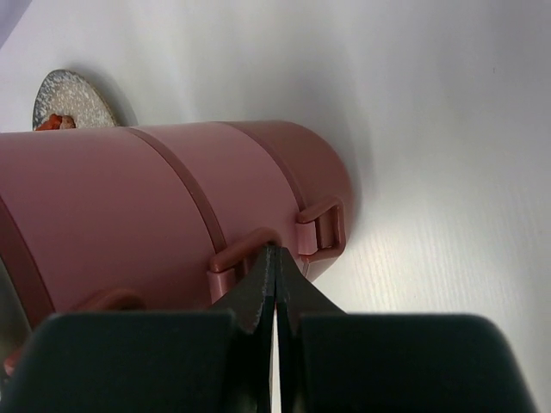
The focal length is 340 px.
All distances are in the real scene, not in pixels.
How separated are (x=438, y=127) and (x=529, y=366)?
0.178m

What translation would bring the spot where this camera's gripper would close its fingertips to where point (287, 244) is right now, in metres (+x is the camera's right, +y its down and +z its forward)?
(0.006, -0.002, 0.019)

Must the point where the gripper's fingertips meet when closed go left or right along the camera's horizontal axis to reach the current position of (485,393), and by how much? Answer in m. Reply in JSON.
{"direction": "right", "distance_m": 0.020}

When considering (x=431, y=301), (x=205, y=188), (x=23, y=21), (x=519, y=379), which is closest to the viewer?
(x=519, y=379)

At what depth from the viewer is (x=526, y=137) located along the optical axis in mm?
203

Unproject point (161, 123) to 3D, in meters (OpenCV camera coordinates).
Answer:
(-0.137, -0.101, 0.392)

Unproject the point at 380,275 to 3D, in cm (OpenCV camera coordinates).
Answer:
(8.5, 5.5, 28.1)

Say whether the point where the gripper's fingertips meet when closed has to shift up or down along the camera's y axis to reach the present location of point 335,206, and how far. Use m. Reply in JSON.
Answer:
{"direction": "up", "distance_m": 0.022}

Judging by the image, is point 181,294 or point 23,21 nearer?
point 181,294

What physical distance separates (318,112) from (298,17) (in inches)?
2.99

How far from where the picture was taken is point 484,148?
21.7cm

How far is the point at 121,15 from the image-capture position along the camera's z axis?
38.6 centimetres

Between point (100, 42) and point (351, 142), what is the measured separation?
36.0 centimetres

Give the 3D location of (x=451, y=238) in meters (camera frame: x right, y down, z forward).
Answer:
(0.125, 0.021, 0.242)

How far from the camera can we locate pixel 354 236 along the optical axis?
286 mm

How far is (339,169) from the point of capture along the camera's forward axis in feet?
0.831

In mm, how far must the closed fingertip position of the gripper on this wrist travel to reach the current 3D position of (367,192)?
145

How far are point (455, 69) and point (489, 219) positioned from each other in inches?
4.02

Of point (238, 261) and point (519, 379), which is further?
point (238, 261)

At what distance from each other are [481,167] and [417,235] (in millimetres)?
66

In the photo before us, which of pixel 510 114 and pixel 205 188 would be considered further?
pixel 510 114

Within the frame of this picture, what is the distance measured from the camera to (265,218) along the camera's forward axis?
16.0 centimetres

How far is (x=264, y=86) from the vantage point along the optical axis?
0.300 m

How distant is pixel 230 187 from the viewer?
153mm

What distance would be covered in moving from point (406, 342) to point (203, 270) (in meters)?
0.106

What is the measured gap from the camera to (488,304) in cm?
23.8

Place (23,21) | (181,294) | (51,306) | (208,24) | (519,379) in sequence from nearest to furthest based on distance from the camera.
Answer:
1. (519,379)
2. (51,306)
3. (181,294)
4. (208,24)
5. (23,21)
